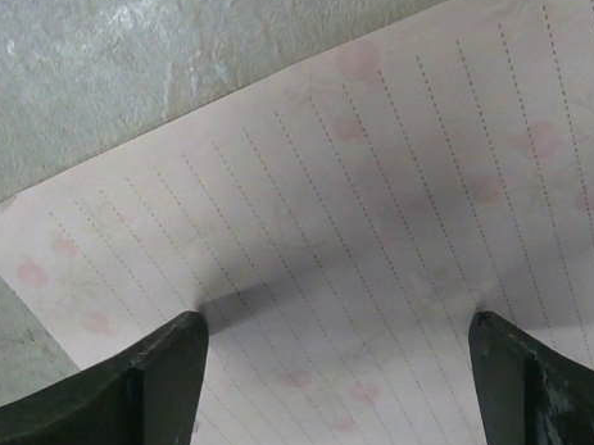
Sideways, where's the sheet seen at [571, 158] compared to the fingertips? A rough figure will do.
My estimate is 5 centimeters right.

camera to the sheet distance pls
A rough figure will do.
It's roughly 12 centimeters from the lens.

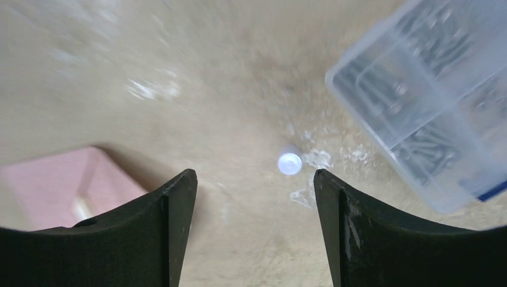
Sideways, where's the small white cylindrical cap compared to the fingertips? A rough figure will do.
My estimate is 3 centimeters right.

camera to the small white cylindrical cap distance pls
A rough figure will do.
It's roughly 21 centimeters from the lens.

